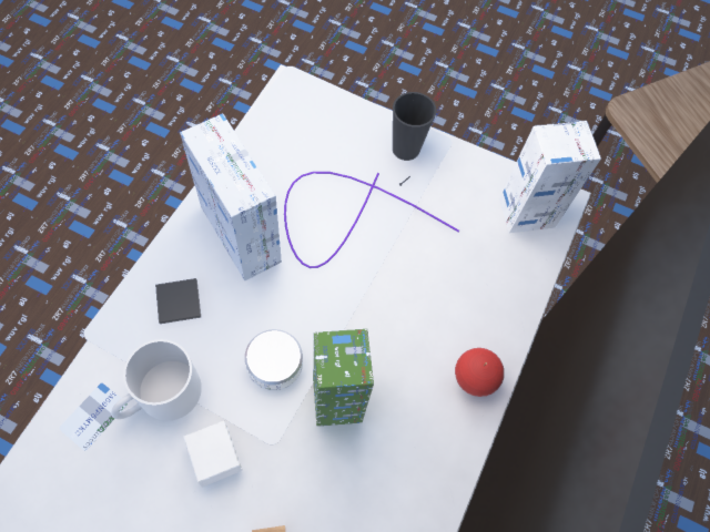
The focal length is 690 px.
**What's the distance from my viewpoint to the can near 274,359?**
Roughly 99.3 centimetres from the viewpoint.

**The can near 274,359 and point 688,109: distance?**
Around 127.3 centimetres.

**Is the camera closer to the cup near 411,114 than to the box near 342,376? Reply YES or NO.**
NO

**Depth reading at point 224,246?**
Around 110.1 centimetres.

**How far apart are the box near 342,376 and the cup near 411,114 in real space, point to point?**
Approximately 53.6 centimetres.

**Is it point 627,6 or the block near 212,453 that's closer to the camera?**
It looks like the block near 212,453 is nearer.

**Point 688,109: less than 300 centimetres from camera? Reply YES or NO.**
YES

